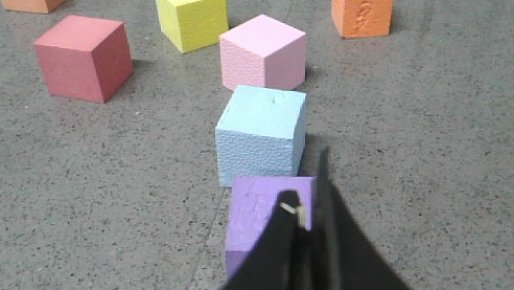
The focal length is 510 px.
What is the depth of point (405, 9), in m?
0.681
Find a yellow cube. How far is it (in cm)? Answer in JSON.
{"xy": [190, 3], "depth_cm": 55.8}
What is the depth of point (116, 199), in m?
0.404
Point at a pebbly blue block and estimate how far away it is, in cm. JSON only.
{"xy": [259, 132], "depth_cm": 38.3}
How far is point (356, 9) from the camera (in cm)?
59.7
